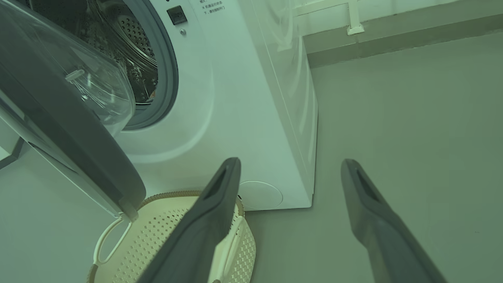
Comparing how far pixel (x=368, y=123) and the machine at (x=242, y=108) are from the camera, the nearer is the machine at (x=242, y=108).
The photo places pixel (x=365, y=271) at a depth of 42 centimetres.
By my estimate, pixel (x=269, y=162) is 47 centimetres from the camera.
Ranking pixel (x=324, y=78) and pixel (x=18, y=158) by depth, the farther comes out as pixel (x=18, y=158).
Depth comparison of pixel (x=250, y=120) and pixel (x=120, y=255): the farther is pixel (x=120, y=255).
